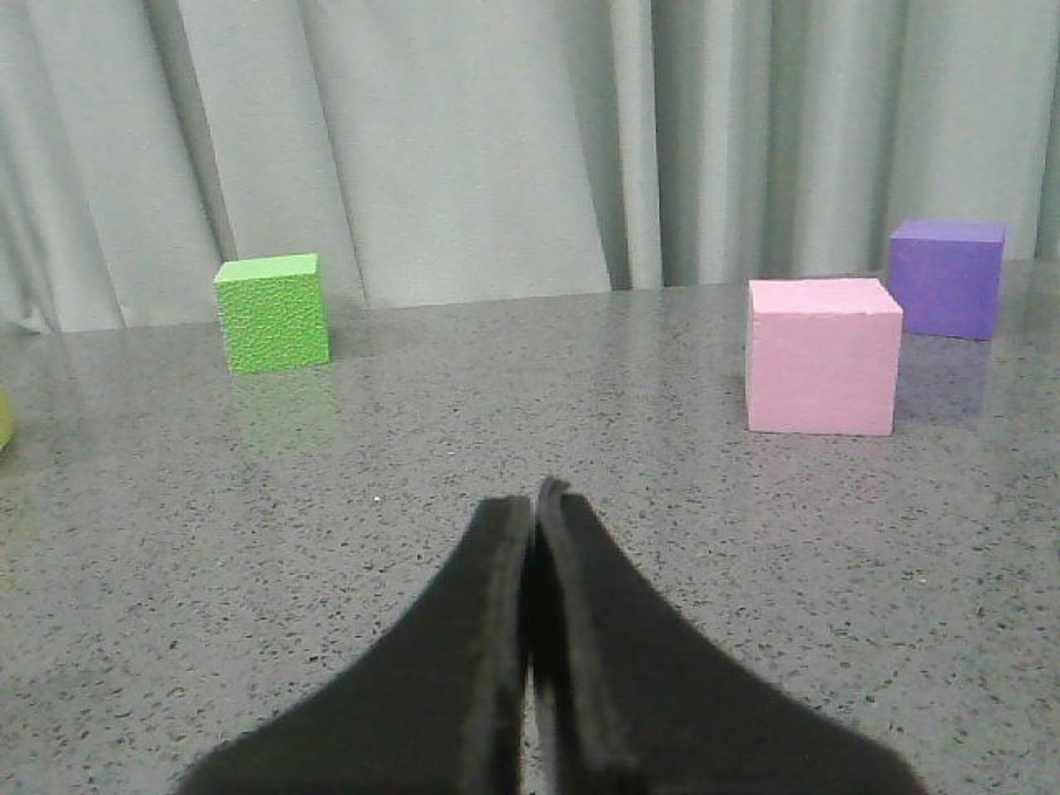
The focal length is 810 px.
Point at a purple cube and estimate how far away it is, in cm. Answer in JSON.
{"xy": [944, 277], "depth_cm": 48.8}
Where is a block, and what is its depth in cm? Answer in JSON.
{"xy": [822, 335], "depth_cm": 36.5}
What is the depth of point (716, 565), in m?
0.28
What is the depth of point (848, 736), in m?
0.06
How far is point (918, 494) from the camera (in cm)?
32.3
